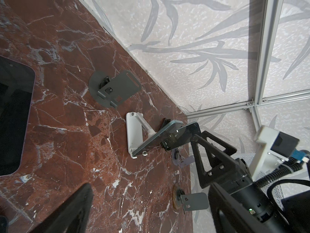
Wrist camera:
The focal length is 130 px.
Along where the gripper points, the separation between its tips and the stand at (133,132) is 259 mm.
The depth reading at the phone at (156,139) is 331 mm.
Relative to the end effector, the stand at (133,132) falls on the left.
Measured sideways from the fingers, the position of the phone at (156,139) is 18 mm right.
